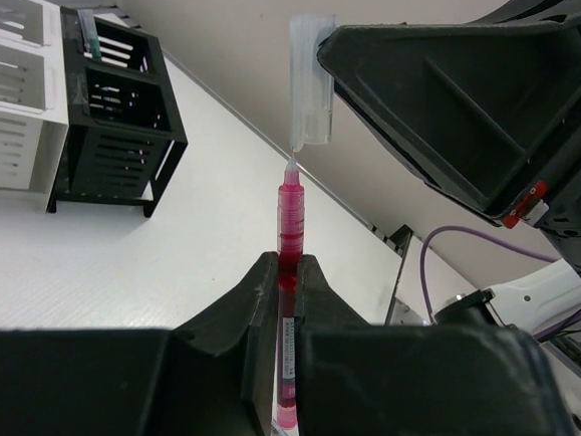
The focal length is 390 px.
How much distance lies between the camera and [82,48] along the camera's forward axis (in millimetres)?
405

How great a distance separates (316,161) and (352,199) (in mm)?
108

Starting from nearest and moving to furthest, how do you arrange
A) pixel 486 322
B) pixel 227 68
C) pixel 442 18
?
pixel 486 322
pixel 442 18
pixel 227 68

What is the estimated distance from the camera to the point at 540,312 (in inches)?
16.33

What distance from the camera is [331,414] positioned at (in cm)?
3.2

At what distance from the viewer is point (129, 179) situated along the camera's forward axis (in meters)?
0.433

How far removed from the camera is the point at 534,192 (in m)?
0.134

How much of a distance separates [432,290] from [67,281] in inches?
22.92

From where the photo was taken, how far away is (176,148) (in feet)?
1.344

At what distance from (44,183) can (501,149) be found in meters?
0.411

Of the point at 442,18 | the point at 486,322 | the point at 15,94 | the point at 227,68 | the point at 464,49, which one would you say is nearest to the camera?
the point at 464,49

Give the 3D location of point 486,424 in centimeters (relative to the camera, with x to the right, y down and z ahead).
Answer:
(1.5, 1.6, 2.9)

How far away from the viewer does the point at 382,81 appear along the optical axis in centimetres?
12.2

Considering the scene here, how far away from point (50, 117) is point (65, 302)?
169mm

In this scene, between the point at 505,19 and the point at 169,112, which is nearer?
the point at 505,19

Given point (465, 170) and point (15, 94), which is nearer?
point (465, 170)

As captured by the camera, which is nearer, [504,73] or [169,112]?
[504,73]

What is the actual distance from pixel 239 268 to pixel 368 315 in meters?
0.214

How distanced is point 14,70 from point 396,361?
1.489 feet

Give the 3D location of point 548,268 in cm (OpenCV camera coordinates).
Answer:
(29.1, 5.7, 43.0)

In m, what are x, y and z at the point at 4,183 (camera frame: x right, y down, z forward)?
(-0.274, -0.033, 0.381)

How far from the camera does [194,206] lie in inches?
20.98

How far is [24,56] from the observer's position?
1.188ft
